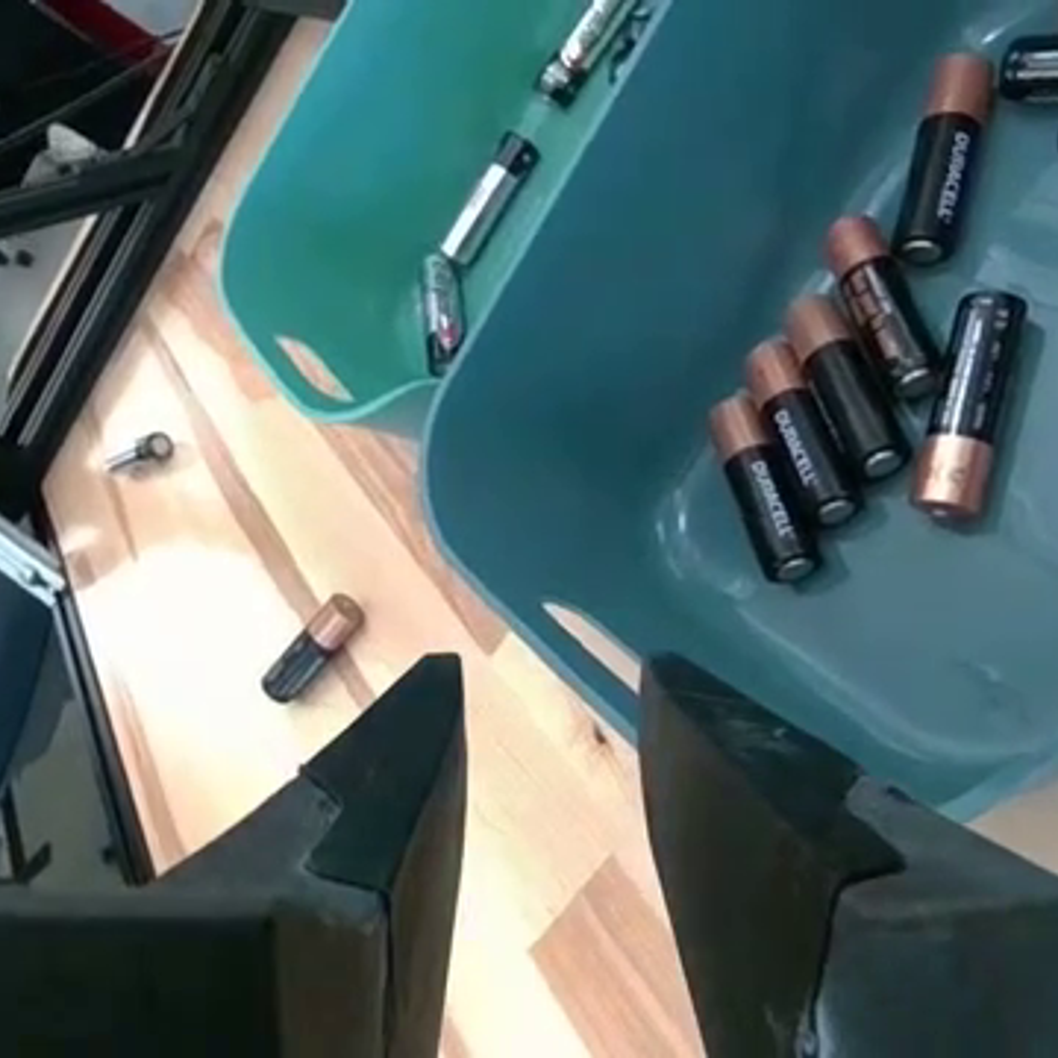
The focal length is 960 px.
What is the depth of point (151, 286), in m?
0.597
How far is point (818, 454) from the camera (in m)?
0.223
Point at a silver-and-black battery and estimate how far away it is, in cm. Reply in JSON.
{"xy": [515, 160], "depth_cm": 35.0}
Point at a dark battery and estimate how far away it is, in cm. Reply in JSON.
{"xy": [991, 312], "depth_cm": 20.3}
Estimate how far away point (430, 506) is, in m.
0.216
